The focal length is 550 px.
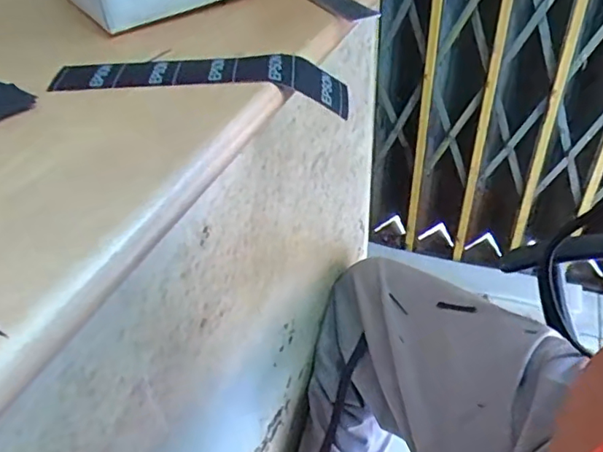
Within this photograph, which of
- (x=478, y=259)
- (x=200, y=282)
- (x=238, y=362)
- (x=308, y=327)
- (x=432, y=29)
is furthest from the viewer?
(x=478, y=259)

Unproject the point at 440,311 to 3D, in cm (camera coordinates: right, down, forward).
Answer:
(14.0, 8.7, 55.1)

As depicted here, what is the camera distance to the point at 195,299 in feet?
1.22

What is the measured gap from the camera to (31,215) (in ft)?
0.87

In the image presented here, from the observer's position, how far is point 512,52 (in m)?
0.94

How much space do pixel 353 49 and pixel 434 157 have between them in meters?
0.62

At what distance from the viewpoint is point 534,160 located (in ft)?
3.45

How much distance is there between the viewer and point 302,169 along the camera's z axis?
50.4cm

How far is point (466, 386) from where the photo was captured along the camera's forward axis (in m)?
0.48

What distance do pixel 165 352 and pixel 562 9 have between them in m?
0.83

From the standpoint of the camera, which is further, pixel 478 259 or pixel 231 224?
pixel 478 259

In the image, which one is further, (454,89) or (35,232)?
(454,89)

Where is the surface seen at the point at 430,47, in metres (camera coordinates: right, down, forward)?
(0.226, -0.313, 0.957)

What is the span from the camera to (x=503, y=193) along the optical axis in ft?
4.50

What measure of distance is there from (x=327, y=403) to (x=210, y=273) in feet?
1.20

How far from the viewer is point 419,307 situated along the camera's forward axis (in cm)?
57.2

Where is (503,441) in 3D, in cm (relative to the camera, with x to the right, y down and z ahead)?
(15.8, 16.9, 42.7)

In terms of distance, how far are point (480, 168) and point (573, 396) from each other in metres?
0.86

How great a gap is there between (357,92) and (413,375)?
12.07 inches

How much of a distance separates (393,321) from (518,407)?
0.558ft

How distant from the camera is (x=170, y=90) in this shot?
35.4 centimetres

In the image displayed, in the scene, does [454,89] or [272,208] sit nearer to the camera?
[272,208]

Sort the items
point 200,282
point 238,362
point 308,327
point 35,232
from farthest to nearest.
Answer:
point 308,327
point 238,362
point 200,282
point 35,232
